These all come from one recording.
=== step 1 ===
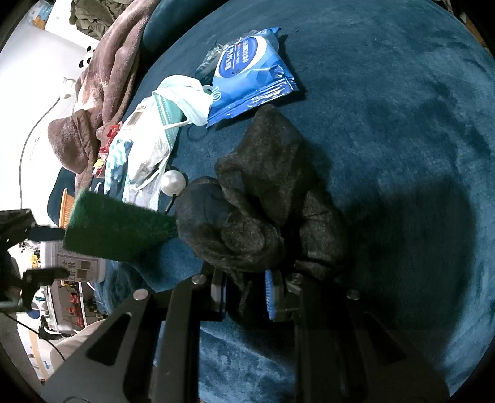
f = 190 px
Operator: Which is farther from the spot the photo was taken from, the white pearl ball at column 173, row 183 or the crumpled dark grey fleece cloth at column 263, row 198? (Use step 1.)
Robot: The white pearl ball
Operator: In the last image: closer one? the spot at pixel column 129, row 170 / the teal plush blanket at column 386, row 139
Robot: The teal plush blanket at column 386, row 139
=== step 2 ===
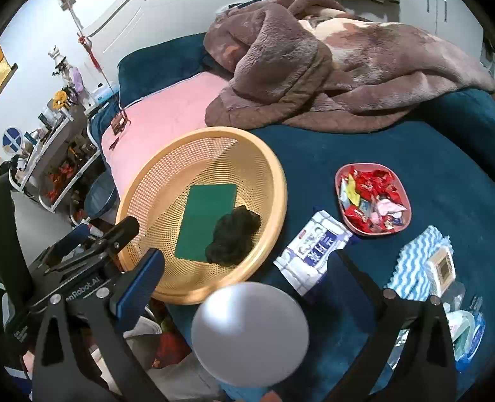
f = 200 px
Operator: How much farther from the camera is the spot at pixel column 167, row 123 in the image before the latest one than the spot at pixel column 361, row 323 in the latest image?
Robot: 4.0 inches
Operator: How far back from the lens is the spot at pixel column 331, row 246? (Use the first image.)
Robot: 3.1 inches
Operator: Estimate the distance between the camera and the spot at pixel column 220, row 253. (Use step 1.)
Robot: 3.2 inches
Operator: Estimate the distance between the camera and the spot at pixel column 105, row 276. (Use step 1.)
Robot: 10.6 inches
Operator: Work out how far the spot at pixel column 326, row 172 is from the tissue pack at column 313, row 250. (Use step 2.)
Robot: 6.3 inches
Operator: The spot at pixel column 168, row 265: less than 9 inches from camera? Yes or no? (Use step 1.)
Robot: Yes
